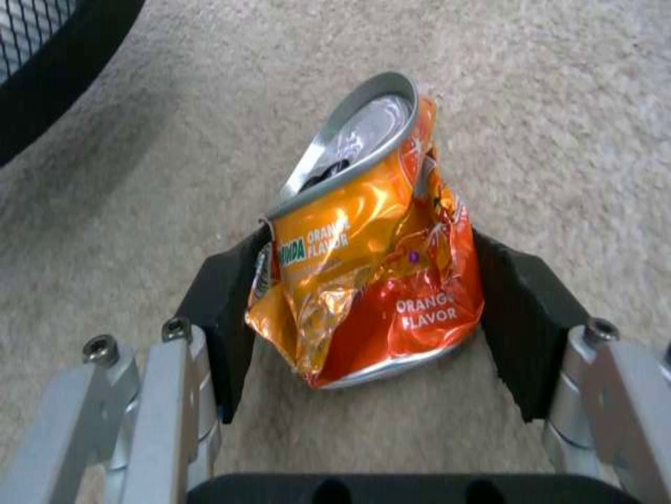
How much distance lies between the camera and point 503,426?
108mm

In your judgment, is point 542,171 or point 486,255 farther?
point 542,171

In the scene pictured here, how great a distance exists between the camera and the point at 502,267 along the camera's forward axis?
10.1cm

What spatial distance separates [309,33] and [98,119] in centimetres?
12.7

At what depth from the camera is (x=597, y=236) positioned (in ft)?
0.404

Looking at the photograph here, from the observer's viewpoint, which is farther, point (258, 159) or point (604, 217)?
point (258, 159)

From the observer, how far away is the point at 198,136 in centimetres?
17.5

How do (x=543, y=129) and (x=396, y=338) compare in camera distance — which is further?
(x=543, y=129)

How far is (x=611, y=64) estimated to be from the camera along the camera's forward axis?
0.153 m

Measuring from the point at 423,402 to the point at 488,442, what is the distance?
0.84 inches

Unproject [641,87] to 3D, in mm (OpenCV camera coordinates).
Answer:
(133, -53, 145)

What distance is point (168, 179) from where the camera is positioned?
165 mm

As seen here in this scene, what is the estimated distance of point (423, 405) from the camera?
0.113m

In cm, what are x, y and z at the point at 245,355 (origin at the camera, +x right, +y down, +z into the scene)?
(-2.8, 2.4, 10.3)

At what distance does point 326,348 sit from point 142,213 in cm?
11.0

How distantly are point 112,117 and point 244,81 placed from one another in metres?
0.078

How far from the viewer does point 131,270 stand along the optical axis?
5.72 inches

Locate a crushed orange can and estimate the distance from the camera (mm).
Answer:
(368, 273), 106 mm
